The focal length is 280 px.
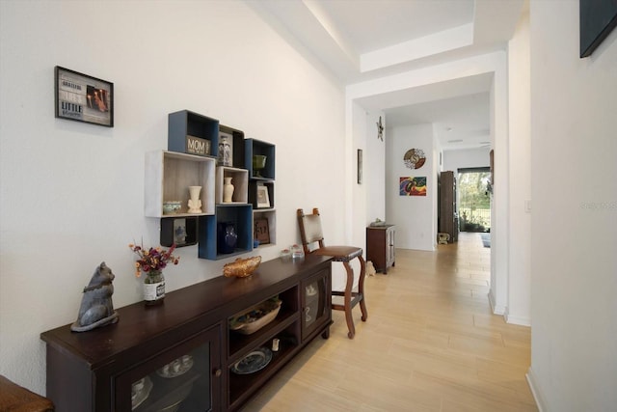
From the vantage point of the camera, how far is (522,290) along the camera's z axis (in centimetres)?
282

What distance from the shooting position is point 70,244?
1222mm

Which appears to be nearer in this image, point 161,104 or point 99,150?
point 99,150

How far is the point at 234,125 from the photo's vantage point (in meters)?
2.09

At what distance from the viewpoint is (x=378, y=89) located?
372 cm

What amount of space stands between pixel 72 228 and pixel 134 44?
966 millimetres

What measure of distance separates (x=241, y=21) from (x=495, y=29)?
233 cm

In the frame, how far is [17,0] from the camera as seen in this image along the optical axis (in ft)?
3.57

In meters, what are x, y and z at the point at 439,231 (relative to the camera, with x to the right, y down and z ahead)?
(3.86, 0.74, 8.34)

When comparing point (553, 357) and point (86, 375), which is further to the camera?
point (553, 357)

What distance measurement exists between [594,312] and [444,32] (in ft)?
10.2

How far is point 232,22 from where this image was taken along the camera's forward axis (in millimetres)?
2076

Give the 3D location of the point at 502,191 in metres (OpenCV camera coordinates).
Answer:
(2.05, -0.15, 2.99)

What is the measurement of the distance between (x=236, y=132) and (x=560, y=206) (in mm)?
1889

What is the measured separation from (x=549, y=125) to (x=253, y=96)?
1922 mm

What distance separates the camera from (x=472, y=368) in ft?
6.77

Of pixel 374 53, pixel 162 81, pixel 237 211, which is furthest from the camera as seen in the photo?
pixel 374 53

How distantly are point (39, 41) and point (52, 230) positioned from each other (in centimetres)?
76

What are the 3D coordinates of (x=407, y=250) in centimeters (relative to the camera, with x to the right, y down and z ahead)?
(233, 104, 666)

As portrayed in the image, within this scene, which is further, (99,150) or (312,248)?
(312,248)

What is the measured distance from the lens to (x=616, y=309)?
822 millimetres

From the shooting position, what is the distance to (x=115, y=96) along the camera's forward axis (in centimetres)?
138

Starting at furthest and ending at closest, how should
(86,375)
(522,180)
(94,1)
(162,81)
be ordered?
(522,180) > (162,81) > (94,1) > (86,375)
